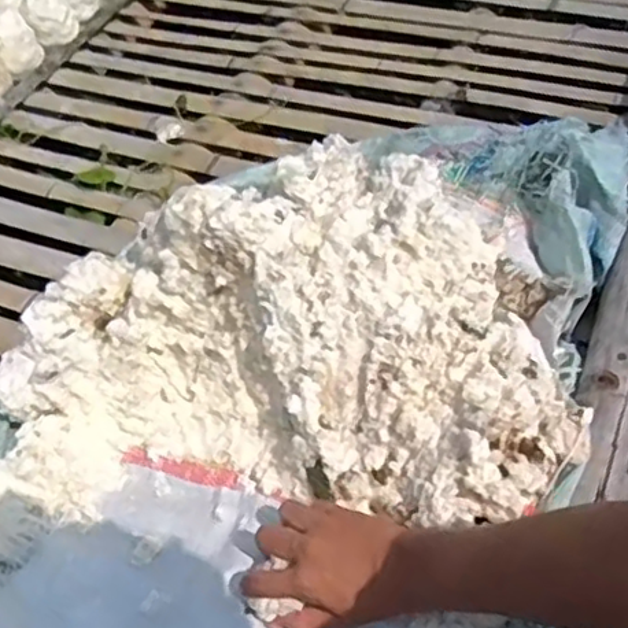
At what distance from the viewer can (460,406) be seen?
66.7 centimetres

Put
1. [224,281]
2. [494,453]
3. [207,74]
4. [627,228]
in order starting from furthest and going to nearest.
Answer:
[207,74]
[627,228]
[224,281]
[494,453]

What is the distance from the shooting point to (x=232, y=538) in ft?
2.352

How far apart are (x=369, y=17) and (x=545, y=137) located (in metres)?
0.577

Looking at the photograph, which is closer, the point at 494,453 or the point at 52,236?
the point at 494,453

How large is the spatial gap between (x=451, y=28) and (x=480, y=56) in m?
0.096

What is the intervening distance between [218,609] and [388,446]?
196 mm

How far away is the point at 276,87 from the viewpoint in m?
1.247

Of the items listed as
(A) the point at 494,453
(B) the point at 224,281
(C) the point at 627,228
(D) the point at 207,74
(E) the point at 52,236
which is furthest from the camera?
(D) the point at 207,74

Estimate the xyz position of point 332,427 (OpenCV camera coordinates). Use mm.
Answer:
(16, 100, 702)

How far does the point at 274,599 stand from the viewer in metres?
0.637

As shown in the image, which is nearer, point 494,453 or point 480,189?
point 494,453

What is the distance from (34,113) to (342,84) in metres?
0.480

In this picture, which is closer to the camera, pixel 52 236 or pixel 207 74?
pixel 52 236

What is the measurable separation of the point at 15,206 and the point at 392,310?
67.1 centimetres

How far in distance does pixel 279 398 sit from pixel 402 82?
615 millimetres

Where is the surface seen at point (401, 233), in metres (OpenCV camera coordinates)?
(0.078, -0.071, 0.713)

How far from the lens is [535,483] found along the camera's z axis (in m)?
0.636

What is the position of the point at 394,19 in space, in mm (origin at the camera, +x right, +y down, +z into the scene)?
(134, -490, 1337)

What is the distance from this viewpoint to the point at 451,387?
67.7 centimetres

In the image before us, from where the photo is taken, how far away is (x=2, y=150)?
122.4 centimetres

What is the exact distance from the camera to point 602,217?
826 millimetres

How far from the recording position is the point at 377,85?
119.0 cm
